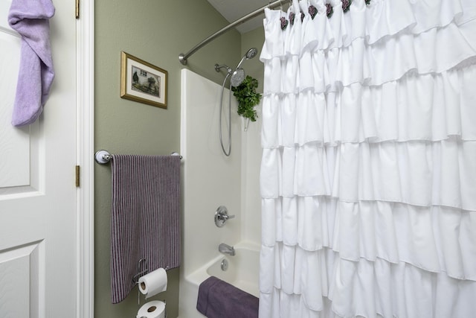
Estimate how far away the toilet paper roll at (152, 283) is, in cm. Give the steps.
Opposite edges: (139, 290), (167, 276)
Real size ≈ 14.9 cm
Size in the image = √((167 - 139)² + (290 - 276)²) = 31 px
Focal length ≈ 190 px
Depth = focal length · real size / size in the image = 190 · 14.9 / 31 = 91.3 cm
